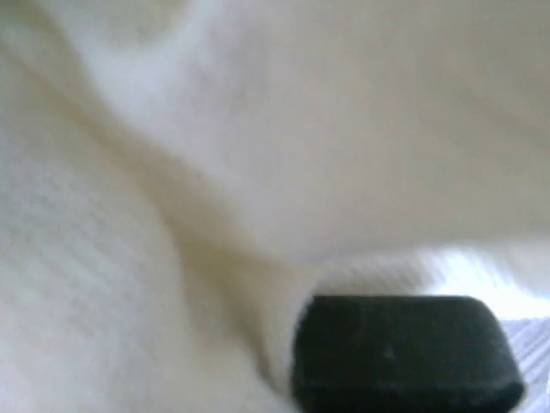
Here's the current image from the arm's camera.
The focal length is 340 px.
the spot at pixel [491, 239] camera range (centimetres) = 18
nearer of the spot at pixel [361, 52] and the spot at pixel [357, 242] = spot at pixel [357, 242]
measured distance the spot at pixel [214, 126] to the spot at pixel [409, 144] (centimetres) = 11
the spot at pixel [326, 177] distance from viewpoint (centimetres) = 17
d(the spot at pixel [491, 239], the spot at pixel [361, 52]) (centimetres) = 13
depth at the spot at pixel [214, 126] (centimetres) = 17
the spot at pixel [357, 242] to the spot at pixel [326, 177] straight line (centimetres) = 4
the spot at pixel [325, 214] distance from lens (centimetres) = 17
